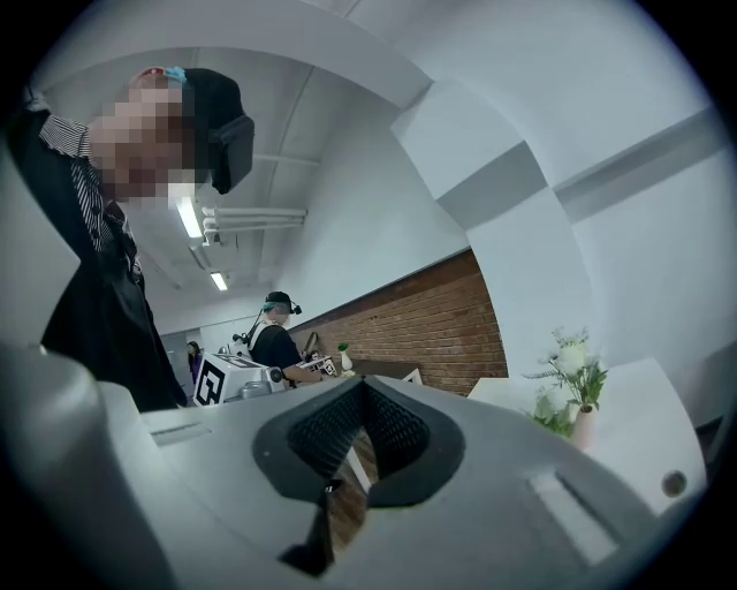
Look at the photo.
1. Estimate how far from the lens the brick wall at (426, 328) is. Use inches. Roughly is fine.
The brick wall at (426, 328) sits about 46 in away.
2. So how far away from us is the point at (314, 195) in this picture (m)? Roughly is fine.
It's about 1.80 m away.
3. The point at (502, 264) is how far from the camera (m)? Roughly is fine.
Looks like 0.59 m.
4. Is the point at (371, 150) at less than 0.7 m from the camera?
no
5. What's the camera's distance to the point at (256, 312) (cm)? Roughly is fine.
I'd estimate 408 cm.
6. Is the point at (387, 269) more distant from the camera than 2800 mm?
no
